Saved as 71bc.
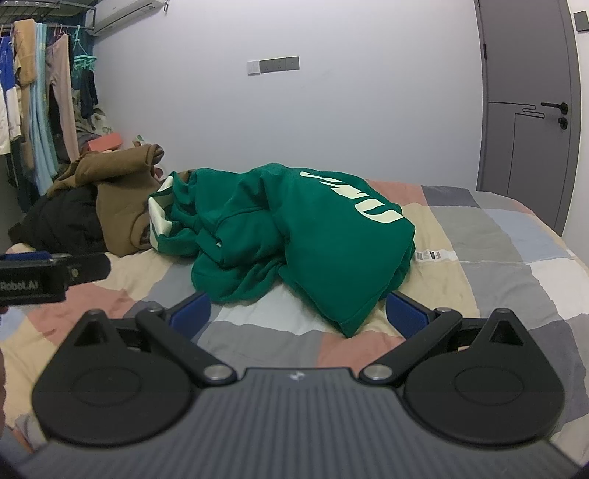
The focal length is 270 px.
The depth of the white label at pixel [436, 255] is 47.1 cm.
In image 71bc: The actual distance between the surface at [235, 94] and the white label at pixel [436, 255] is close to 169.5 cm.
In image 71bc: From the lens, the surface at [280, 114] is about 171.2 cm away.
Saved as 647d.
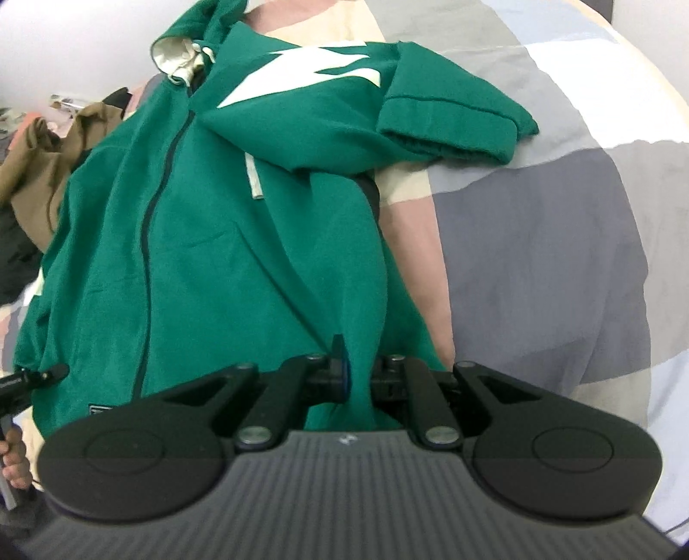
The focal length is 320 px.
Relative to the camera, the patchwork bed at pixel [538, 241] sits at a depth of 17.8 cm.
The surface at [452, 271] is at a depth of 19.2 cm.
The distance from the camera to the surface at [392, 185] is 23.0 cm.
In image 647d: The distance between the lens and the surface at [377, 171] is 23.9 cm.
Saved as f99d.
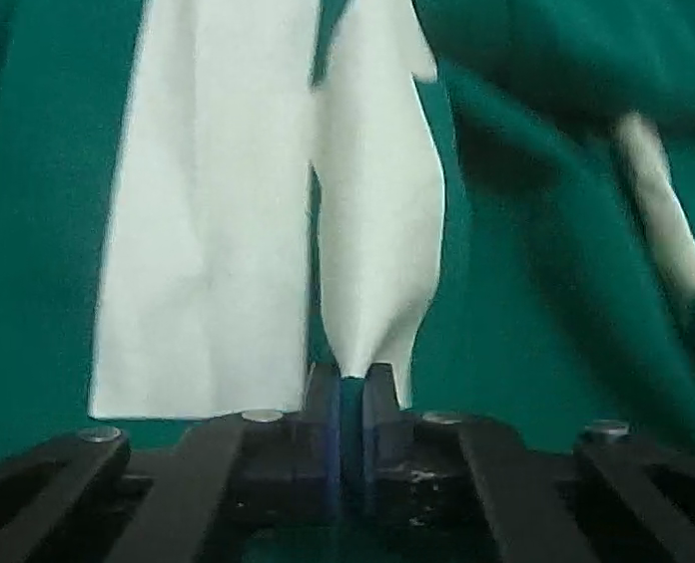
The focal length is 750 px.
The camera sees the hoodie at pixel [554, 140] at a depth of 24.0 cm.
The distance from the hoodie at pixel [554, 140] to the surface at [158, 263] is 13.9 cm.
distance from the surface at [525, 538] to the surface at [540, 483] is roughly 1.4 cm
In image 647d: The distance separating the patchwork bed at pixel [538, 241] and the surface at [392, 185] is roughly 11.3 cm.
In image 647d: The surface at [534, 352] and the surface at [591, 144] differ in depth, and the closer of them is the surface at [534, 352].
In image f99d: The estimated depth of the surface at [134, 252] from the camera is 17.2 cm.
